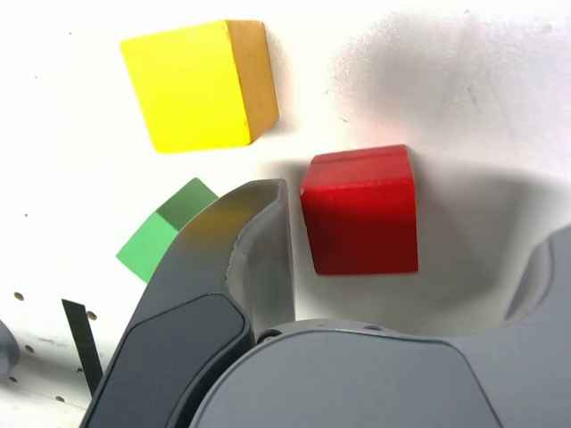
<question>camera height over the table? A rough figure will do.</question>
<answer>Approximately 15cm</answer>
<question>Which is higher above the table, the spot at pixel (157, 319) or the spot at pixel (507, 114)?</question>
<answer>The spot at pixel (157, 319)</answer>
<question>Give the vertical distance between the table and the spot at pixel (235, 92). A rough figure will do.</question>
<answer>Approximately 4cm</answer>
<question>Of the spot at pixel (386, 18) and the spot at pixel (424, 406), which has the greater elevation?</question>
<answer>The spot at pixel (424, 406)</answer>
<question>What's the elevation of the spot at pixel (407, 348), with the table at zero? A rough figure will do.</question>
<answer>Approximately 11cm</answer>
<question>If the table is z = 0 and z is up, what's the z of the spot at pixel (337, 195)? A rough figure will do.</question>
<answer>Approximately 4cm</answer>
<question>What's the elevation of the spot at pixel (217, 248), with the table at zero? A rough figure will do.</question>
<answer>Approximately 9cm</answer>
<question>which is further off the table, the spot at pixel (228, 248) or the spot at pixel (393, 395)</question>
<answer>The spot at pixel (393, 395)</answer>
